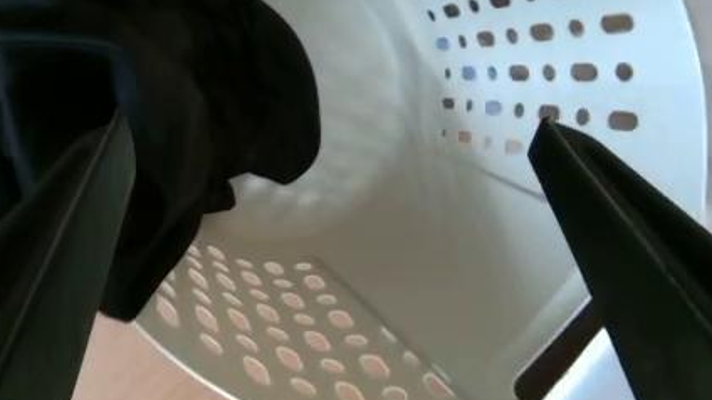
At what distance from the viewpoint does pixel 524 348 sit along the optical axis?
40.0 cm

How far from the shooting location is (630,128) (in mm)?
413

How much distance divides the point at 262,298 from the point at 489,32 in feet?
1.02

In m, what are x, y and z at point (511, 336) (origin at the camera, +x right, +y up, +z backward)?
(0.110, -0.097, -0.410)

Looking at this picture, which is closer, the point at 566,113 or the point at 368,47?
the point at 566,113

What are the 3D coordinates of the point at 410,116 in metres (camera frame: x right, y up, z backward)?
(0.057, 0.090, -0.586)

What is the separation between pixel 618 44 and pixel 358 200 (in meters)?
0.28

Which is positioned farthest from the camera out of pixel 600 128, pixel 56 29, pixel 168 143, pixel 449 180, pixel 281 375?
pixel 449 180

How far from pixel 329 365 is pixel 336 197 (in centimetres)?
23.6

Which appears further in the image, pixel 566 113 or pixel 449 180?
pixel 449 180

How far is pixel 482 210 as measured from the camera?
0.50 m

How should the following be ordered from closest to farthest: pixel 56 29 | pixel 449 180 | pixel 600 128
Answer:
pixel 56 29 < pixel 600 128 < pixel 449 180

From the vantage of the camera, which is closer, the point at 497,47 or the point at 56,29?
the point at 56,29

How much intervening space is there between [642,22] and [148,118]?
0.33 meters

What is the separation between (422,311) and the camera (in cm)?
44.5

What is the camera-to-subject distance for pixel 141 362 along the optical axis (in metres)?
0.59

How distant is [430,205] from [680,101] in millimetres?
224

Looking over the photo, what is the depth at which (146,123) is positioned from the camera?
242 mm

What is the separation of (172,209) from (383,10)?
1.216 feet

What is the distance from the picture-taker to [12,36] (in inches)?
7.88

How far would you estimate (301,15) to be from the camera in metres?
0.53

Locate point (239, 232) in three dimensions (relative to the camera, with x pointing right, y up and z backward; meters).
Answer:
(-0.112, -0.031, -0.514)

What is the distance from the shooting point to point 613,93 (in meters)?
0.42
